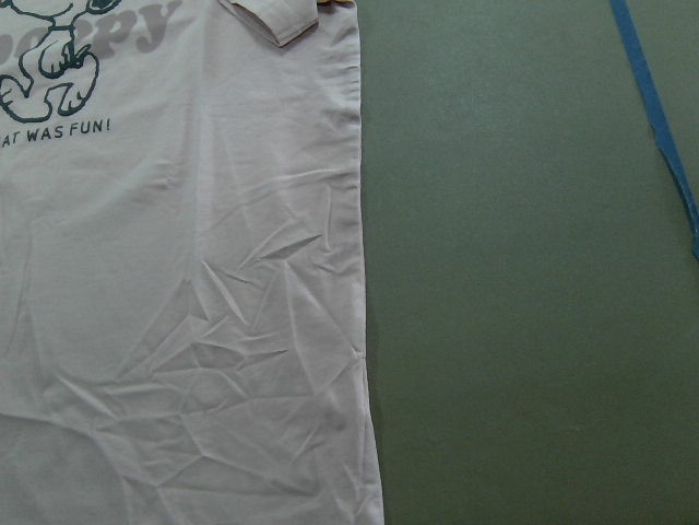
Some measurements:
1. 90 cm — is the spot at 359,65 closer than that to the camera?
yes
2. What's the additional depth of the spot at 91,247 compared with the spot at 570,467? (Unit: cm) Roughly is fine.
8
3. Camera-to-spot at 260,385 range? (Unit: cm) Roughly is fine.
30
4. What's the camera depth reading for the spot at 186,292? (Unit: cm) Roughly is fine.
32
